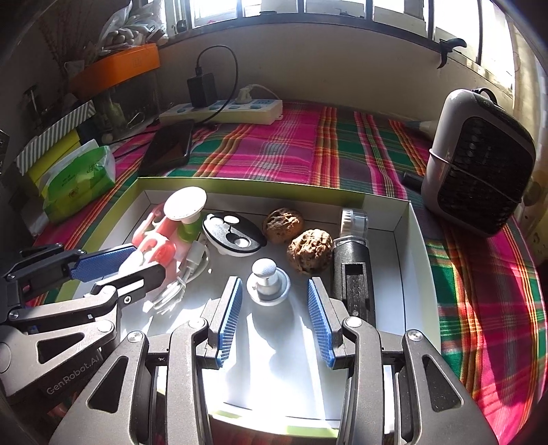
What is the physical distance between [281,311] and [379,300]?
66mm

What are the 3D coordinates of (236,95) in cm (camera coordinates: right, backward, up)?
(-8.6, -42.4, 31.9)

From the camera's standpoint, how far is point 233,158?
0.800 feet

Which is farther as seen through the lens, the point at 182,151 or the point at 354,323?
the point at 182,151

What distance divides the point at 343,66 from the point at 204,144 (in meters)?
0.327

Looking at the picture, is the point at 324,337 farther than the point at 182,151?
No

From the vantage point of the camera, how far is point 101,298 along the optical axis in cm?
7.5

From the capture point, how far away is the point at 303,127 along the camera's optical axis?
304 mm

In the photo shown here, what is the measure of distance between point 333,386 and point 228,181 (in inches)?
6.29

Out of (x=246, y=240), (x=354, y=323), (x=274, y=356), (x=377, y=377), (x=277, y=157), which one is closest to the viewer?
(x=377, y=377)

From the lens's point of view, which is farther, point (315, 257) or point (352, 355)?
point (315, 257)

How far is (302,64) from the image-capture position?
342mm

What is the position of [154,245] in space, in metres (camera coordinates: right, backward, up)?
(-0.090, -0.143, -0.012)

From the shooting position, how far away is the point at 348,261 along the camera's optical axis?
121 millimetres

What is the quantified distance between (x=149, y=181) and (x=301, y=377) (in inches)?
8.01

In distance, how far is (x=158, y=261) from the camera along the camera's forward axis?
13.8 centimetres

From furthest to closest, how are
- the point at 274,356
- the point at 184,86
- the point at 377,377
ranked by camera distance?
1. the point at 184,86
2. the point at 274,356
3. the point at 377,377

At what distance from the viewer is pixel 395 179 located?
0.697 feet

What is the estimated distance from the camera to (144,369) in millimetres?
52

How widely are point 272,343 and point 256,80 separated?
19.54 inches

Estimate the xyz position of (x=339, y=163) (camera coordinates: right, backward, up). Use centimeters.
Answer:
(7.9, -23.1, 7.8)

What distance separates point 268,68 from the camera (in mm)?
366

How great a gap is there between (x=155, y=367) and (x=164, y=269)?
0.251ft
